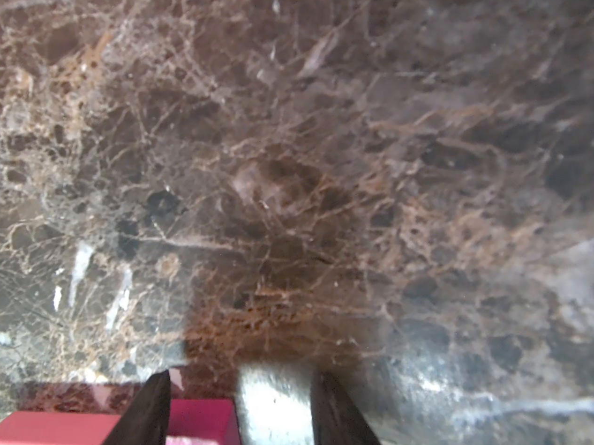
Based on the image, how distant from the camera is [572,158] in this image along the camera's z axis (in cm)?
8.9

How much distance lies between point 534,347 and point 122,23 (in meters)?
0.142

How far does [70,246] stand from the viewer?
9.7 centimetres

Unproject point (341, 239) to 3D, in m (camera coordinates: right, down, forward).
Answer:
(0.012, 0.004, 0.094)

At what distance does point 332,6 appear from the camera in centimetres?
8.3

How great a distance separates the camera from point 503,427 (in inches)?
4.02

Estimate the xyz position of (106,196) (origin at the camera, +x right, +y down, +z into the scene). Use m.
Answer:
(-0.062, -0.008, 0.093)

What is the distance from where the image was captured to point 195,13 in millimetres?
84

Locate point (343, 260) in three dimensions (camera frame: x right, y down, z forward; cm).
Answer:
(1.2, 1.0, 9.5)

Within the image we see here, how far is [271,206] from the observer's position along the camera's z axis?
3.66 inches

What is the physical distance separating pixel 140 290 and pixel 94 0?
0.086 m

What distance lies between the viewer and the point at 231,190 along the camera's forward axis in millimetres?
92

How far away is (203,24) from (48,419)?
13.8 centimetres

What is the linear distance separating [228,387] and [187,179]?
0.212 ft

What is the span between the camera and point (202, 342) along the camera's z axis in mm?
101

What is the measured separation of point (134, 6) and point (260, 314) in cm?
9.5

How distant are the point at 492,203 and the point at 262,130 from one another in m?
0.062

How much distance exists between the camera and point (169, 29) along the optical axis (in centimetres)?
8.5
